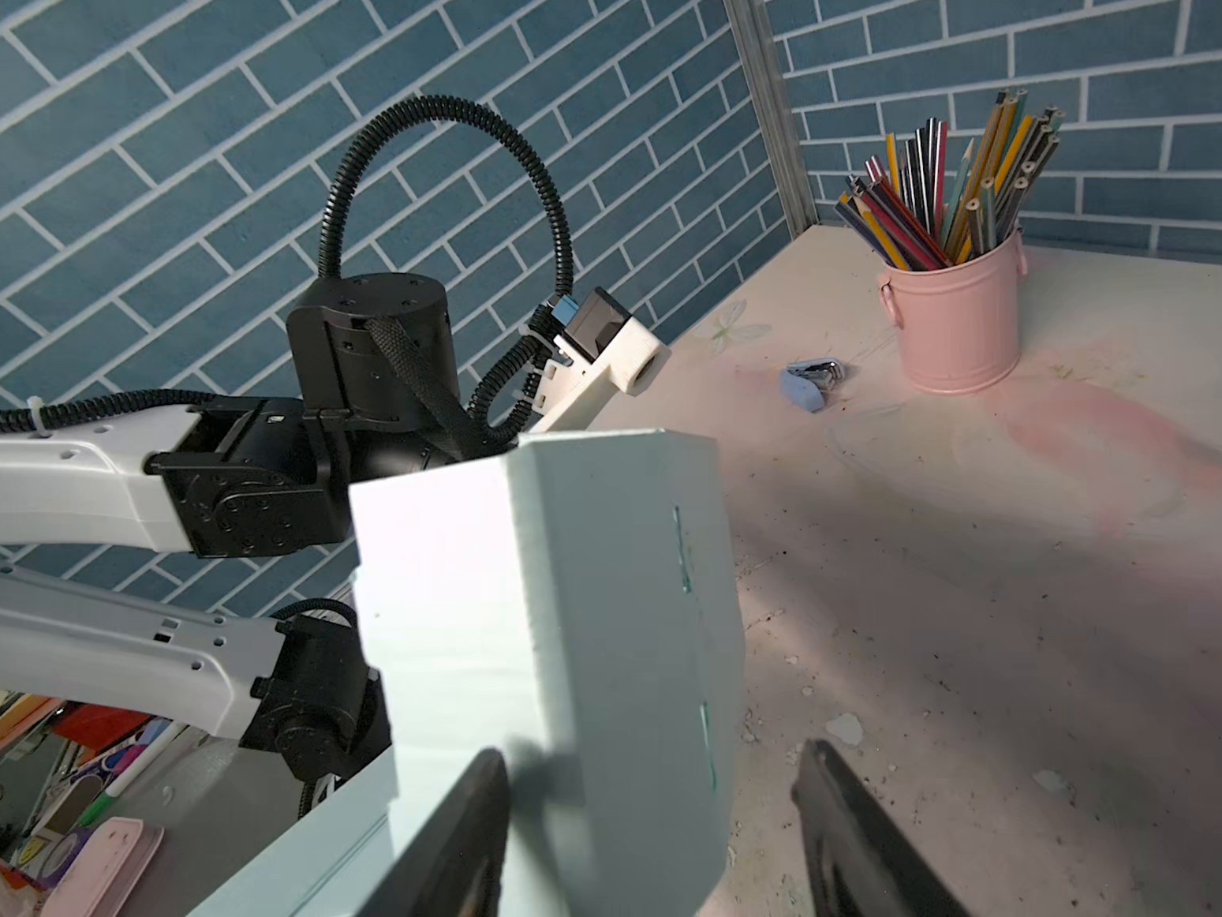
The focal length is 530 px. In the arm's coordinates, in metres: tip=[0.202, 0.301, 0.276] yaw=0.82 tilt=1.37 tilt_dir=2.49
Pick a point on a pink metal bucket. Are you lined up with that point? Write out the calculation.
Pink metal bucket: pixel (951, 307)
Going straight down, the gripper lands at: (639, 771)
Error right in the image ≈ 0.185 m
Error up in the image ≈ 0.342 m
Image right, in the arm's axes = (cos(yaw), sin(yaw)) = (cos(0.82), sin(0.82)) = (0.682, 0.731)
Image up, in the arm's axes = (-sin(yaw), cos(yaw)) = (-0.731, 0.682)
Move = error right · image right + error up · image up = 0.185 · (0.682, 0.731) + 0.342 · (-0.731, 0.682) = (-0.124, 0.368) m
New position = tip + move = (0.202, 0.301) + (-0.124, 0.368) = (0.078, 0.669) m
Length of the move = √((-0.124)² + 0.368²) = 0.388 m
Lined up (within 0.02 m)? 0.388 ≥ 0.02, so no
